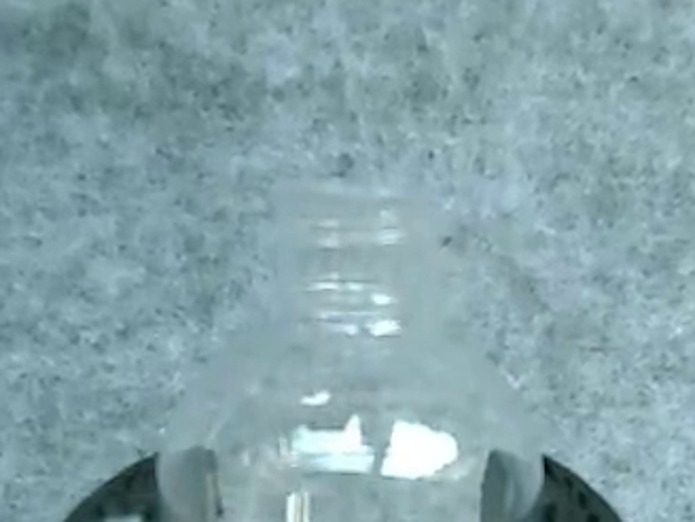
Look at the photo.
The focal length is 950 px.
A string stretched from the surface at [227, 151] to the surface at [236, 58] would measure 1.4 cm.
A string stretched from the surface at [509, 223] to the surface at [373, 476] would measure 4.5 cm.
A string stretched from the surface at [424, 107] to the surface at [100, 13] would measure 4.9 cm.
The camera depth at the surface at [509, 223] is 15.1 cm.
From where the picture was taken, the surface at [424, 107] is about 14.7 cm away.
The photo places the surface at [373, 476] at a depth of 13.9 cm.
